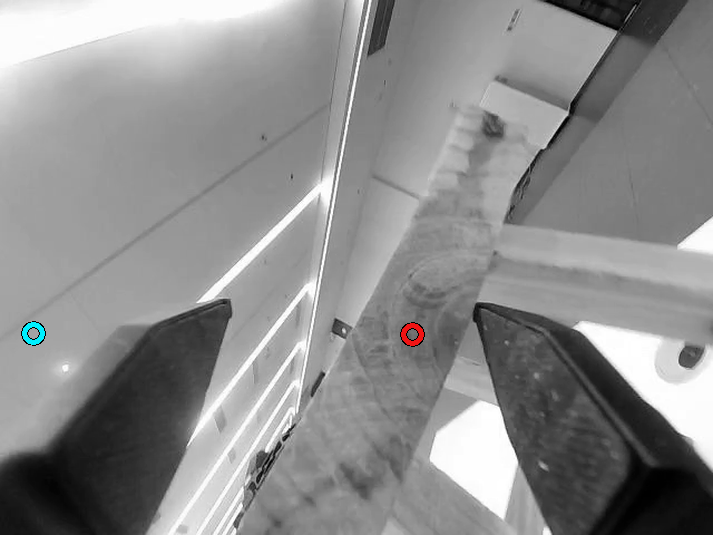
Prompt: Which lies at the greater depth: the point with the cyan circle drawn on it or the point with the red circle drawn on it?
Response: the point with the cyan circle drawn on it

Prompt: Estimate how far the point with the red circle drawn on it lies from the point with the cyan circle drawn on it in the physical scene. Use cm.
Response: 248.7 centimeters

